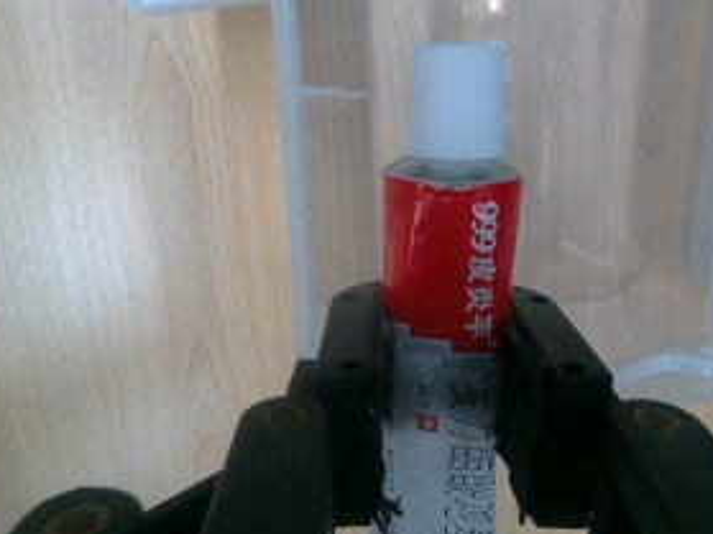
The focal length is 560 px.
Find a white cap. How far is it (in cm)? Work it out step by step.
Position in the image: (456, 100)
Edges: (454, 44), (454, 159)
Apparent size = 159 - 44 = 115 px
Physical size ≈ 1.7 cm
Depth = focal length · physical size / apparent size = 560 · 1.7 / 115 = 8.3 cm
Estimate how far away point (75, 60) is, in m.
0.214
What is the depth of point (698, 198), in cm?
27.8
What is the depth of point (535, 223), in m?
0.267
